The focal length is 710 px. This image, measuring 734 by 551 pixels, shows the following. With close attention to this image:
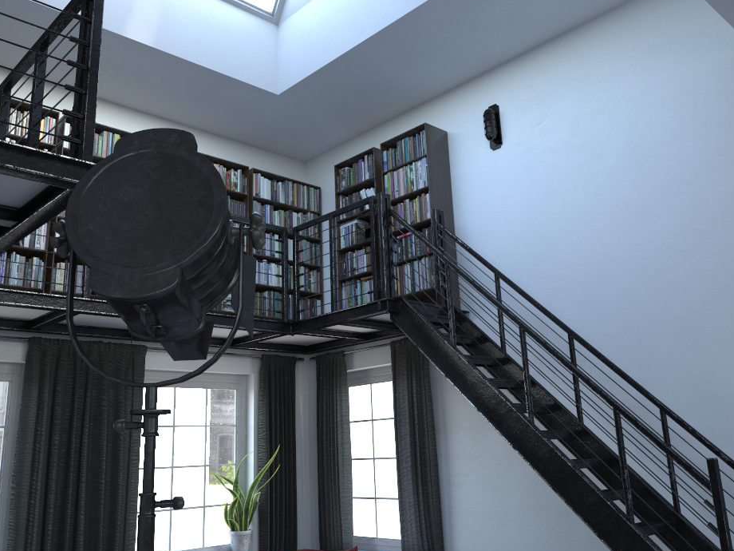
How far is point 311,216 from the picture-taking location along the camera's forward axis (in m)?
7.25

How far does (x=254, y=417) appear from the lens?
6614mm

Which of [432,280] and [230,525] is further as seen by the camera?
[230,525]

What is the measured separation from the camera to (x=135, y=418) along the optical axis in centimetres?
570

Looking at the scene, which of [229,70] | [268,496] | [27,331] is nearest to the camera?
[27,331]

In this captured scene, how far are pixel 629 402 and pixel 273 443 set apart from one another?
326 cm

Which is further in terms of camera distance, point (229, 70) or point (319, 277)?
point (319, 277)

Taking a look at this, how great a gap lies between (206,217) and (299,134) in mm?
5855

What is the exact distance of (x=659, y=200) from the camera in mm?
4715

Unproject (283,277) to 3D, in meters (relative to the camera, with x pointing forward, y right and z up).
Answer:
(6.01, -0.71, -0.02)

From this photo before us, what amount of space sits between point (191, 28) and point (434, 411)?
146 inches

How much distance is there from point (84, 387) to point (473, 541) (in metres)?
3.21

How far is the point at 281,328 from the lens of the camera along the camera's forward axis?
19.3 feet

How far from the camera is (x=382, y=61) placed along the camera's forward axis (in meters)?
5.75

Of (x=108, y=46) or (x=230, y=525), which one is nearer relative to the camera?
(x=108, y=46)

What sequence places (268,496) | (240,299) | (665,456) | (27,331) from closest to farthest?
(240,299) → (665,456) → (27,331) → (268,496)

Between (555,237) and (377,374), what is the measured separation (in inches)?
88.0

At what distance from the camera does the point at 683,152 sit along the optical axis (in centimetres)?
464

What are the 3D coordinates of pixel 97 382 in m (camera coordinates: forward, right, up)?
(5.58, -2.11, -0.83)

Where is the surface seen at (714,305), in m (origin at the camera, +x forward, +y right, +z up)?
(4.37, 2.14, -0.18)

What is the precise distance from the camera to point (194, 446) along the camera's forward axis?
6296 millimetres

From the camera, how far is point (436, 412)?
231 inches

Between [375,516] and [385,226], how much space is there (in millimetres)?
2760
